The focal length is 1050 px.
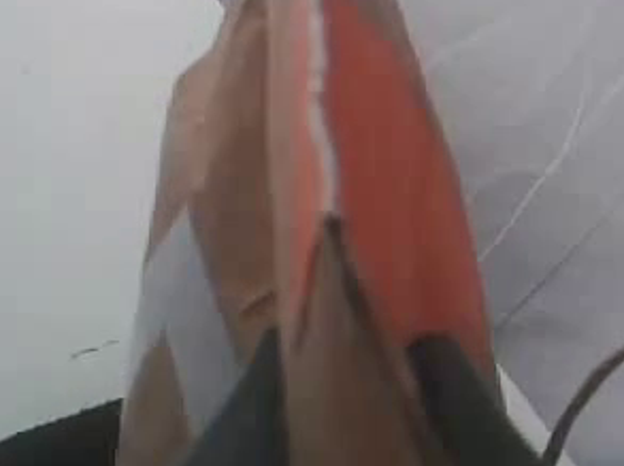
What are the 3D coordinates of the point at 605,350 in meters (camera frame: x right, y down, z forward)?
(0.212, 0.084, 0.762)

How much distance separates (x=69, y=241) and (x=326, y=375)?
21.64 inches

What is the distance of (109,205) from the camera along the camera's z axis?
2.148ft

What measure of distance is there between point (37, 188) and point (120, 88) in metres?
0.12

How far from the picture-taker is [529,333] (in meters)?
0.81

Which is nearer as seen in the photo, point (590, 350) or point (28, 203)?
point (28, 203)

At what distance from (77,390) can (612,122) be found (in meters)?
0.40

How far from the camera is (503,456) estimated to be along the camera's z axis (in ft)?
0.30

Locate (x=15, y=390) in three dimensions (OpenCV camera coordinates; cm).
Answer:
(-14.7, 7.7, 54.3)

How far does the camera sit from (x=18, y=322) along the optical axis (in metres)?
0.57

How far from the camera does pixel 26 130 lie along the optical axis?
0.67m

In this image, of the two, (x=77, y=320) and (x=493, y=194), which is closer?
(x=77, y=320)

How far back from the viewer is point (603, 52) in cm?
71.2

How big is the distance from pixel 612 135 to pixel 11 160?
399 mm

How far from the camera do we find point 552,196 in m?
0.77

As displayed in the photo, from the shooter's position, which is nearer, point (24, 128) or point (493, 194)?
point (24, 128)

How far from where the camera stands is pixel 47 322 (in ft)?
1.89
